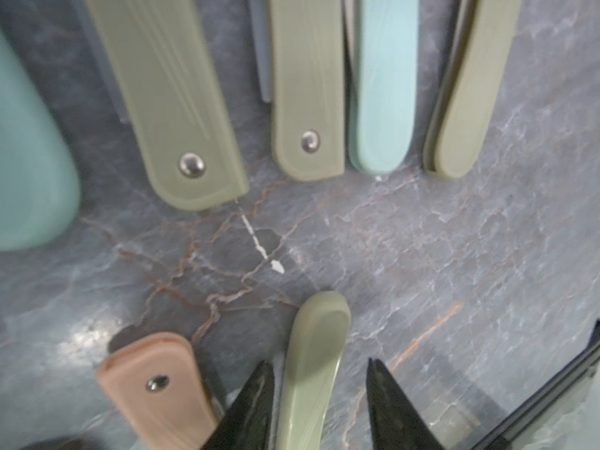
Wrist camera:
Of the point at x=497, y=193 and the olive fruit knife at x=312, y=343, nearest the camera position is the olive fruit knife at x=312, y=343.
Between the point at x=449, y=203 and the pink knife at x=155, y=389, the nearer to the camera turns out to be the pink knife at x=155, y=389.
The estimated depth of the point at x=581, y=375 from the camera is 27.1 cm.
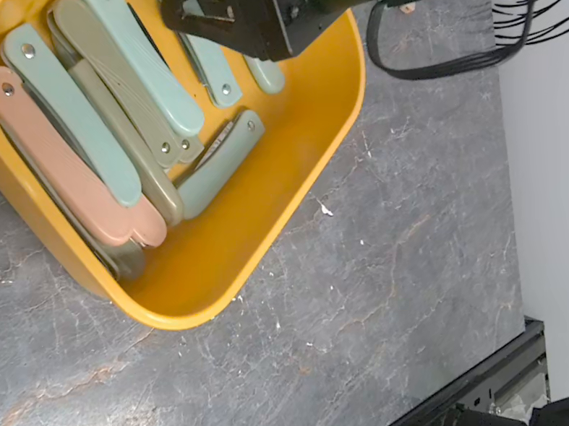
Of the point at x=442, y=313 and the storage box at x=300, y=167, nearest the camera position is the storage box at x=300, y=167.
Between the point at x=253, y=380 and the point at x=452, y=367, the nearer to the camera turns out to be the point at x=253, y=380.
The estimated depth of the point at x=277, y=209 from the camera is 26.8 cm.
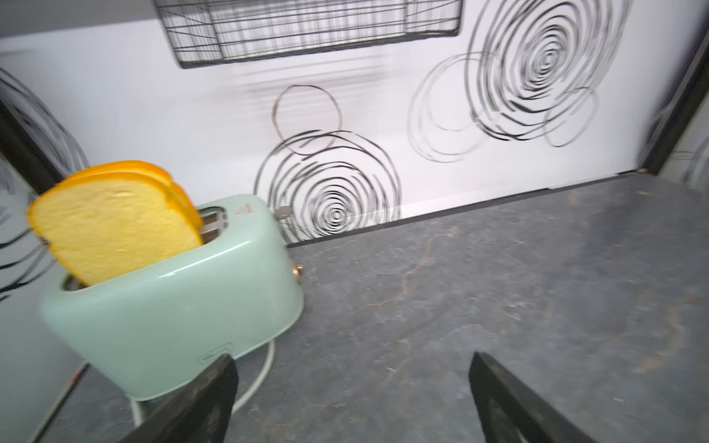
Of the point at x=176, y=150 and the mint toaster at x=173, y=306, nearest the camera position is the mint toaster at x=173, y=306.
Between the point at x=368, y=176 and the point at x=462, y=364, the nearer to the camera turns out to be the point at x=462, y=364.
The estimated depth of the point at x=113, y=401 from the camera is 30.8 cm.
